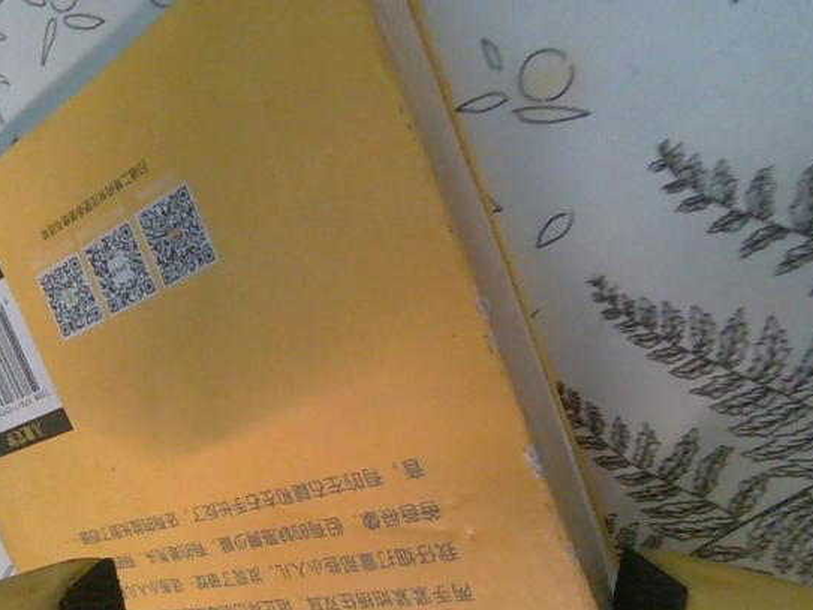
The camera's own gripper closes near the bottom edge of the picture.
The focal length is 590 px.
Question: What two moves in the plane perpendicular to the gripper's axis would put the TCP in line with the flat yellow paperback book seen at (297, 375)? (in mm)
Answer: left 11 mm and up 29 mm

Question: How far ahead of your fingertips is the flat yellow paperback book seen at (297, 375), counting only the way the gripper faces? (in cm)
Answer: 1.6 cm

